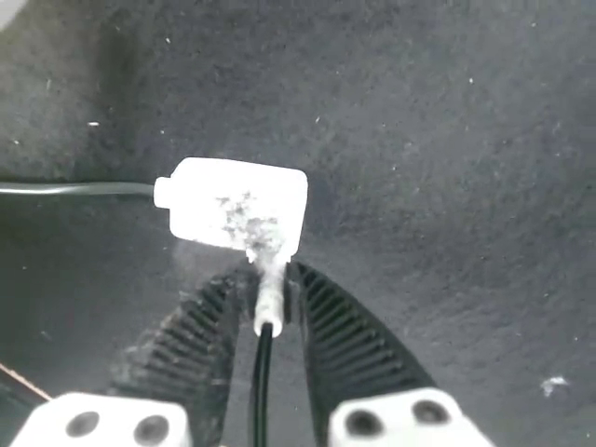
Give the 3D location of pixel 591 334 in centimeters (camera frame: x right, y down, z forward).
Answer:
(13.7, 5.4, 19.3)

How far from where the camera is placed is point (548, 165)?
159mm

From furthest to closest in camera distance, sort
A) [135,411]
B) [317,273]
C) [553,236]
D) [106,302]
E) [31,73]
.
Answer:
[106,302]
[553,236]
[31,73]
[317,273]
[135,411]

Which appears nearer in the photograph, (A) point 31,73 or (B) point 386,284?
(A) point 31,73

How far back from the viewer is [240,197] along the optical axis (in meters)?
0.15

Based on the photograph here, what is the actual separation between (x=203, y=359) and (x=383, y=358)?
3.9 centimetres

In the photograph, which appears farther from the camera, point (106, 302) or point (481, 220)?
point (106, 302)

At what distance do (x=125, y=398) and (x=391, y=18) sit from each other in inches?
5.18

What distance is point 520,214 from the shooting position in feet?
0.55

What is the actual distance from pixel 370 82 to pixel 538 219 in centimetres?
8.8

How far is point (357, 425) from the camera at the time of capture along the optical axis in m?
0.07

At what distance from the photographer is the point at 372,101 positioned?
15.1 cm

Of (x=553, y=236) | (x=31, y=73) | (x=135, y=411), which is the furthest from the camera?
(x=553, y=236)

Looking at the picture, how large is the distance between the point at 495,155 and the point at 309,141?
0.228 feet

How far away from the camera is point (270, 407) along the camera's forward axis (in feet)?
0.73

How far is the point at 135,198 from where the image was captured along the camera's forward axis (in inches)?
6.79

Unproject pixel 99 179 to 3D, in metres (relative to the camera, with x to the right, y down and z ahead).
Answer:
(-0.077, -0.015, 0.169)

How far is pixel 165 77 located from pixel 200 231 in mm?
57

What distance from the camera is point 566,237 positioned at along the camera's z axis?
0.564 feet

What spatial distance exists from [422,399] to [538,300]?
0.14 meters

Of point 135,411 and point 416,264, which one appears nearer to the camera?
point 135,411

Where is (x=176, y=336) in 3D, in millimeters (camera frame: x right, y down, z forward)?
(-27, 27, 97)

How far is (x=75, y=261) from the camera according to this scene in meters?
0.19
